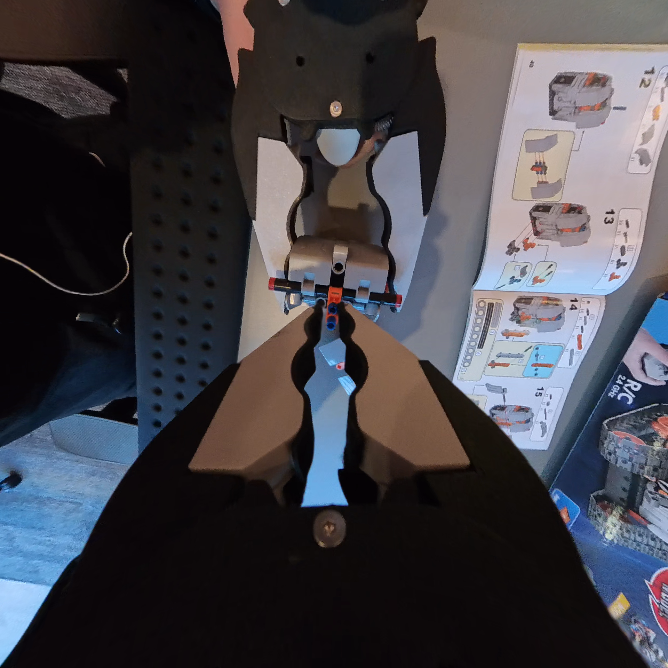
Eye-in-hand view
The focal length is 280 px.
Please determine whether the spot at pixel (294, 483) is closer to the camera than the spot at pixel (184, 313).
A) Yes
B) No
B
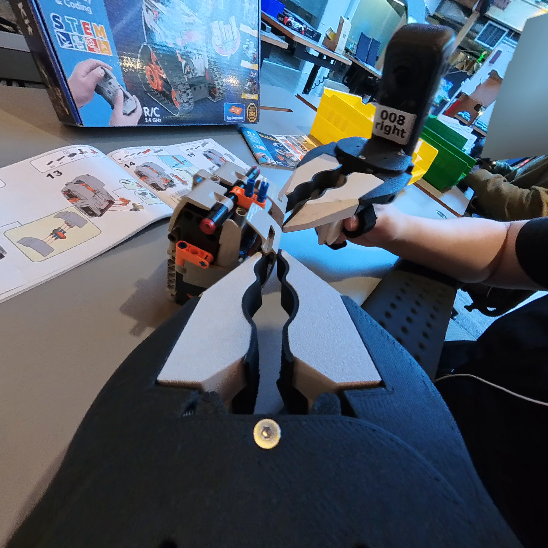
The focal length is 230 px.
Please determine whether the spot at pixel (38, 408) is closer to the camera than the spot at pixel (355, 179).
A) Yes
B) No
A
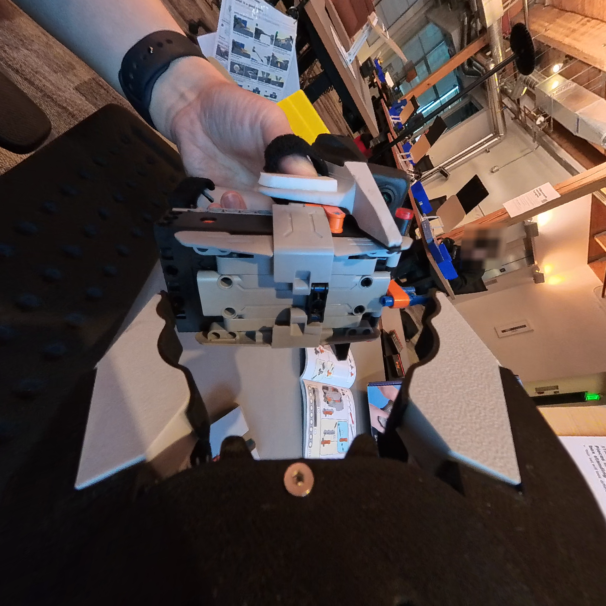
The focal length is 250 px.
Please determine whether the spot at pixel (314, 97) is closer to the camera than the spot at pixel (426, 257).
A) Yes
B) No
A
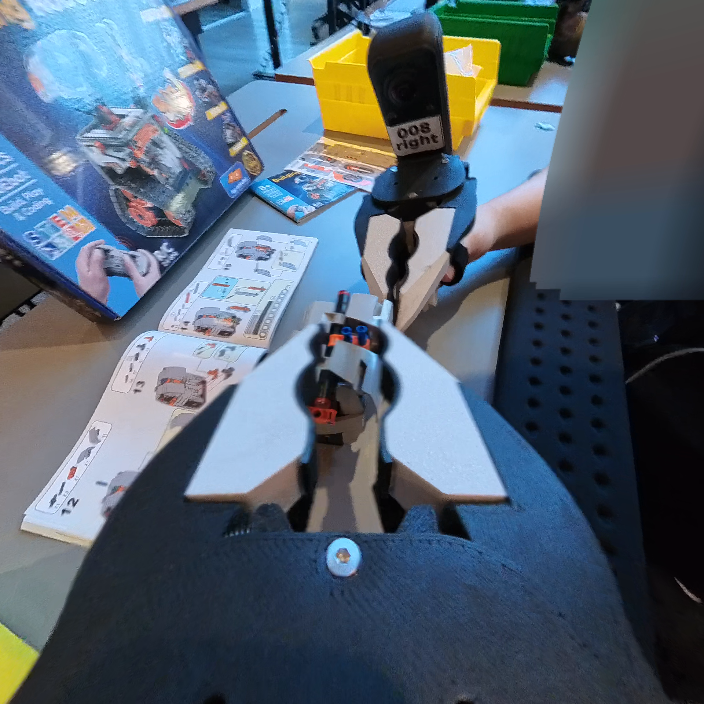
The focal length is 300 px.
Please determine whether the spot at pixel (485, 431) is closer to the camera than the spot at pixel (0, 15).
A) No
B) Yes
B
